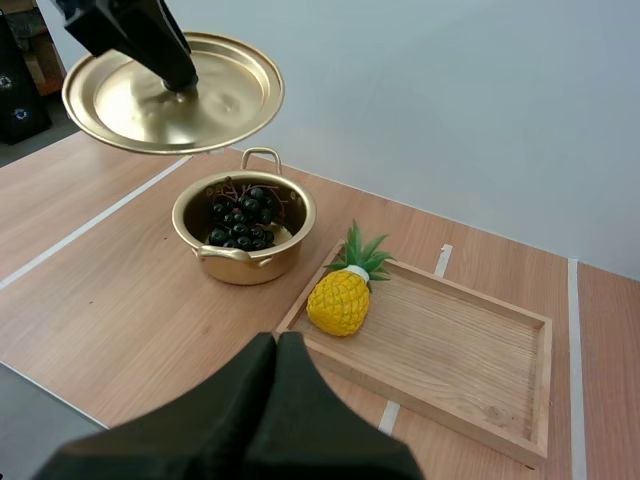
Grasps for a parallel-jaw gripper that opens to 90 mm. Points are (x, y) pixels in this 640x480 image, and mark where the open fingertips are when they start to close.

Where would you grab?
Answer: [[313, 268], [377, 293]]

